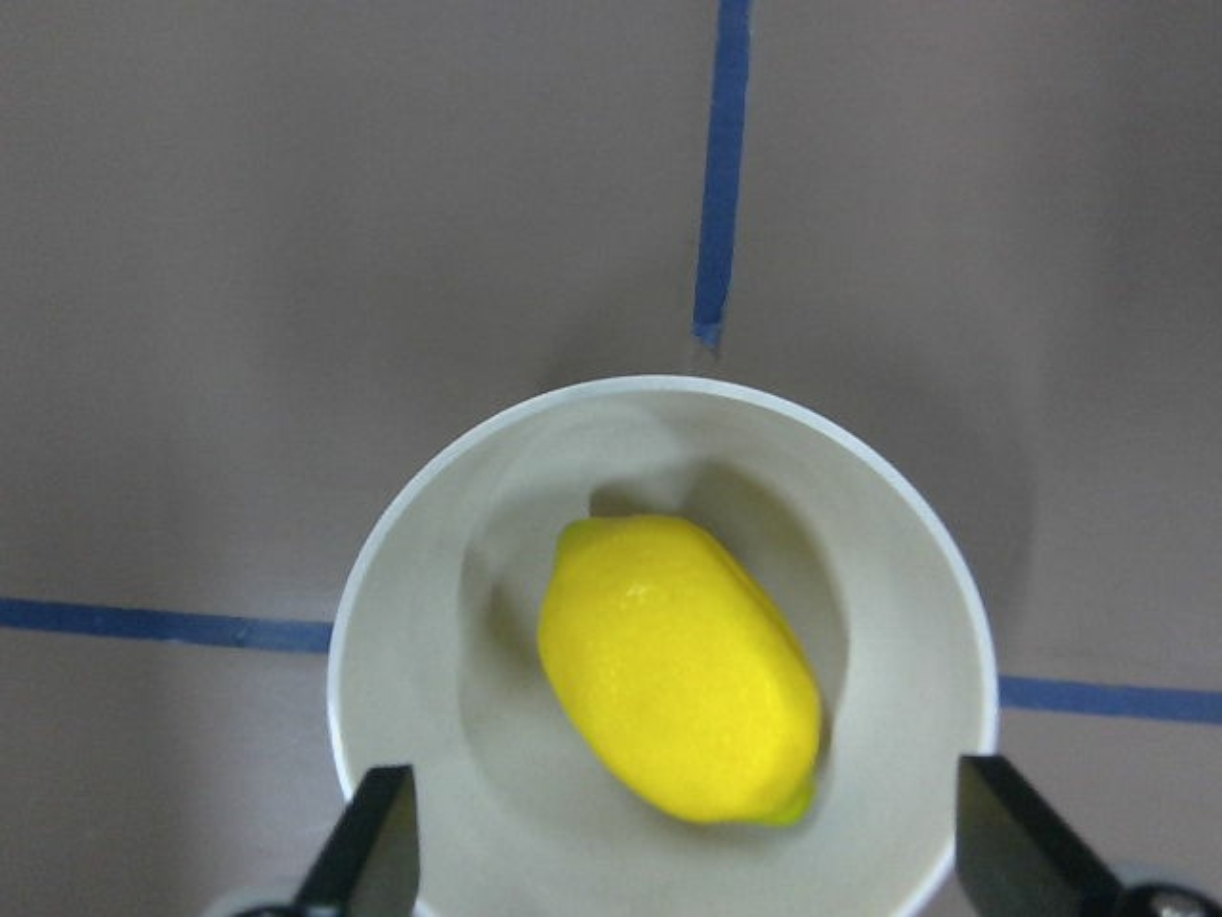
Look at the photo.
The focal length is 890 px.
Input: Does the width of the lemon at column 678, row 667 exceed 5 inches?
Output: no
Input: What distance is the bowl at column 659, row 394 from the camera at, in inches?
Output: 7.6 inches
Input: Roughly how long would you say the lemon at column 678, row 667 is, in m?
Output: 0.096 metres
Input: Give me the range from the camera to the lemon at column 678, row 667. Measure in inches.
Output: 8.3 inches
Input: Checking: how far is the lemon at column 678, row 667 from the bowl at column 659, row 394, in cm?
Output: 6.6 centimetres
